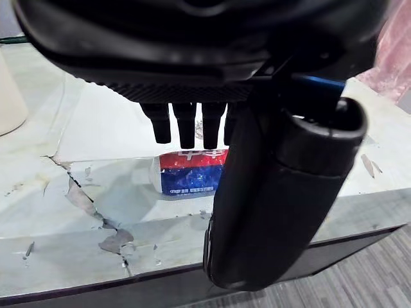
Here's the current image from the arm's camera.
* **the spot at (88, 235) camera distance:** 16.4 centimeters.
* **depth at the spot at (384, 143):** 30.0 centimeters.
* **the spot at (85, 188) distance from viewpoint:** 18.0 centimeters.
* **the spot at (77, 213) camera distance:** 16.4 centimeters.
